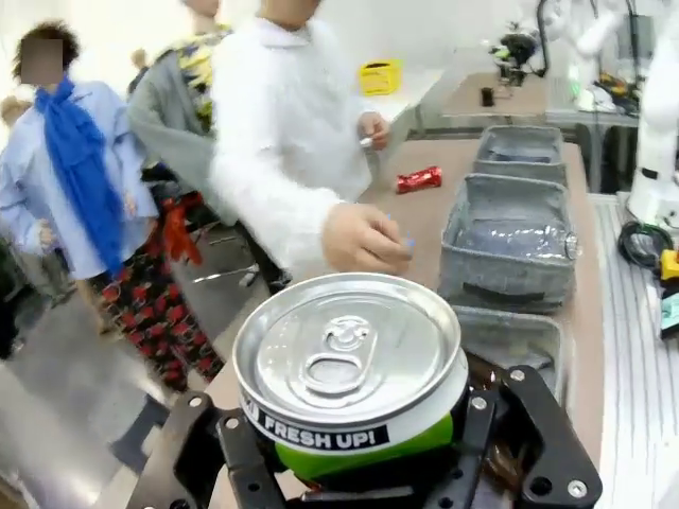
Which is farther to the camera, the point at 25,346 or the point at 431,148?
the point at 25,346

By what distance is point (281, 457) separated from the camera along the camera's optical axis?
9.0 cm

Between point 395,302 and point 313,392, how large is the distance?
0.131 ft

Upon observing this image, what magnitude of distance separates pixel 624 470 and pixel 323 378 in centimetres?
62.0

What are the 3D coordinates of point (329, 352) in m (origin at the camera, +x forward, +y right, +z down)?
(0.102, -0.003, 0.025)

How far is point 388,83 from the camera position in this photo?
88.33 inches

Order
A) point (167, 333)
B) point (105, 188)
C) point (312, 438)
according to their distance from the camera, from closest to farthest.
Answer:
point (312, 438), point (105, 188), point (167, 333)

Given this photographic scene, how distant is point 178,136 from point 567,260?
1.084 metres

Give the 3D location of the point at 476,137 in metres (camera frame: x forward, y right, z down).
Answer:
(3.346, 1.290, -1.160)

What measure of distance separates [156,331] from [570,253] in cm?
132.0

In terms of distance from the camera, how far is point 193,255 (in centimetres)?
237.5

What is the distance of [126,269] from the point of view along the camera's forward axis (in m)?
1.156

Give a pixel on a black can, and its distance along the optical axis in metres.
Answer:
(350, 362), 0.098 metres

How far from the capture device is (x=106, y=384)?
6.358 ft

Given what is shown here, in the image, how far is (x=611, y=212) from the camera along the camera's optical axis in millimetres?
907

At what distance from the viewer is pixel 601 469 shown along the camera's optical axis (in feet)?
1.426

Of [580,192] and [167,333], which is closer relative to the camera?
[580,192]

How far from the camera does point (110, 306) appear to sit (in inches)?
46.14
